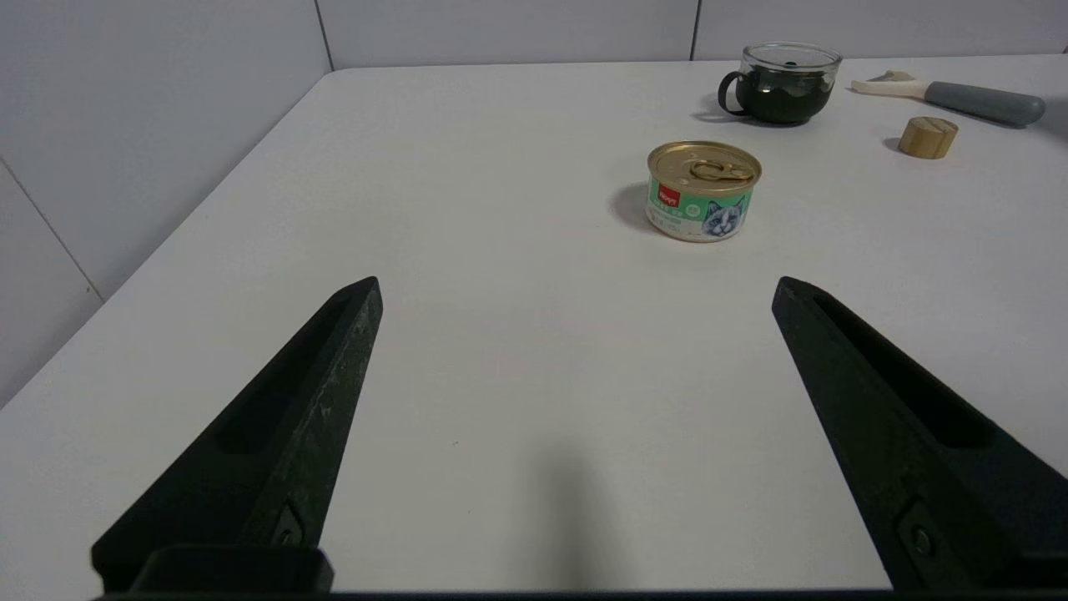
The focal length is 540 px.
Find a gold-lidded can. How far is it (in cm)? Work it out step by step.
Location: (702, 172)
Edges: (648, 189), (751, 193)
Size in pixels = sqrt((751 - 648)^2 + (193 - 189)^2) = 103 px
Actual size: about 5.9 cm
Depth = focal length * actual size / size in pixels = 540 * 5.9 / 103 = 30.9 cm
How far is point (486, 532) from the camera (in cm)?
19.6
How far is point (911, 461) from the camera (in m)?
0.08
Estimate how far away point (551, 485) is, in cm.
21.0
